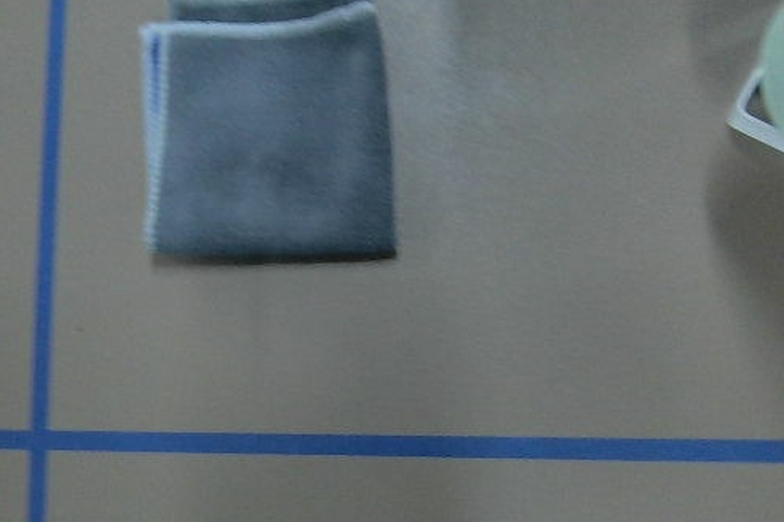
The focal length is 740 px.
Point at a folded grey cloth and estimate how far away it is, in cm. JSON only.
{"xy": [267, 122], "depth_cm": 40.0}
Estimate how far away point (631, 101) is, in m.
0.35
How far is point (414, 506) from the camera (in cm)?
35.1
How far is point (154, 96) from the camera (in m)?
0.42
